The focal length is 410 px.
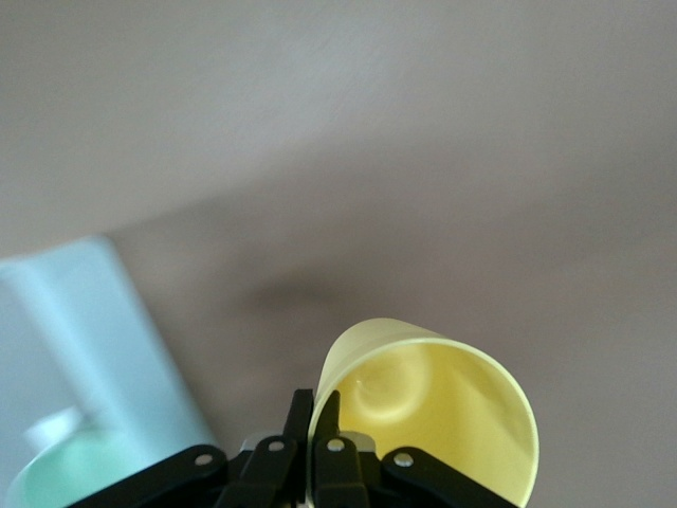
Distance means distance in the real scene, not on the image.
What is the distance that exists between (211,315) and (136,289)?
6.1 cm

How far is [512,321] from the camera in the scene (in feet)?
1.20

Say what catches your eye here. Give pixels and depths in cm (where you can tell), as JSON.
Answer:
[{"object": "cup", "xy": [444, 414], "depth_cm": 19.3}, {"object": "bowl", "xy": [58, 482], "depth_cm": 29.1}, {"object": "clear bin", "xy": [86, 319]}]

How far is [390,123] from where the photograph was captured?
0.31m

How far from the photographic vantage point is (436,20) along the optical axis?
0.29 metres

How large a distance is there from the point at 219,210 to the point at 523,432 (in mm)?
250

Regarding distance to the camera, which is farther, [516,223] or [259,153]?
[516,223]

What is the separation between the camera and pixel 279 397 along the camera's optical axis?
1.196ft

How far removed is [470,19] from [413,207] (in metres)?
0.14

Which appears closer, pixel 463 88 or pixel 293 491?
pixel 293 491

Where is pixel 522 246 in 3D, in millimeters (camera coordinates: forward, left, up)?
(347, -153, 11)

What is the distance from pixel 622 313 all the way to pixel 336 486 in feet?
1.27

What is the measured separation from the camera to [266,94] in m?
0.29

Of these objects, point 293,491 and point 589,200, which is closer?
point 293,491

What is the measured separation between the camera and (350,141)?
0.31 metres

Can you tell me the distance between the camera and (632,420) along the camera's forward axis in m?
0.41

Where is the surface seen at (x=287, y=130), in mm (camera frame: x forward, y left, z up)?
(302, 40, 94)

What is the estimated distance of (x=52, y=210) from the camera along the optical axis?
300 mm
